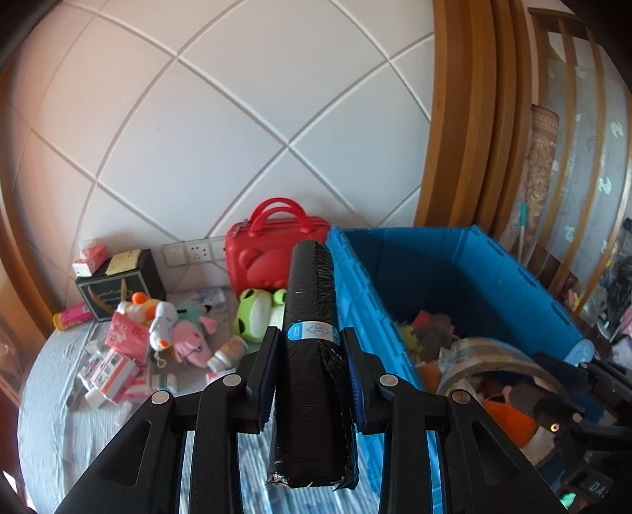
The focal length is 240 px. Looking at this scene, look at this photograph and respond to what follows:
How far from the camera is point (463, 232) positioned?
21.50 inches

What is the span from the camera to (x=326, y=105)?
1.847 feet

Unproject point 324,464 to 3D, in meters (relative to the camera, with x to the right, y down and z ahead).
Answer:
(0.004, 0.065, 0.063)

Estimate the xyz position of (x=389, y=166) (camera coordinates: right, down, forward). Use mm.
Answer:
(252, -339, 719)

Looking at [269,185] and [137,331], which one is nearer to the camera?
[137,331]

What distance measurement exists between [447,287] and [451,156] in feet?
1.34

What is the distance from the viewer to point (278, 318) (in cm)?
58.6

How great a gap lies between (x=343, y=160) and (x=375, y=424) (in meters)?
0.72

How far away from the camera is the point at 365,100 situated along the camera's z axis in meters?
0.57

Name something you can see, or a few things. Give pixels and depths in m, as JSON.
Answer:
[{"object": "blue label", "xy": [312, 331], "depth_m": 0.108}, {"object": "black bag roll", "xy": [310, 356], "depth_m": 0.098}, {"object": "blue bin", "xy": [454, 276], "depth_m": 0.600}]

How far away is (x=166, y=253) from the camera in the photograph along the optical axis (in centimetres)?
67.7

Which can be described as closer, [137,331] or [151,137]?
[137,331]

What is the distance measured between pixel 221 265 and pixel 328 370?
73.4cm

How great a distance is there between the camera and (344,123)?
0.61m

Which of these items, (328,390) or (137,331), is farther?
(137,331)

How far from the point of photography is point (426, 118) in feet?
2.09

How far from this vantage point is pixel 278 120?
1.839 ft

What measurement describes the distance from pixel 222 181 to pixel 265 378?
2.136 ft
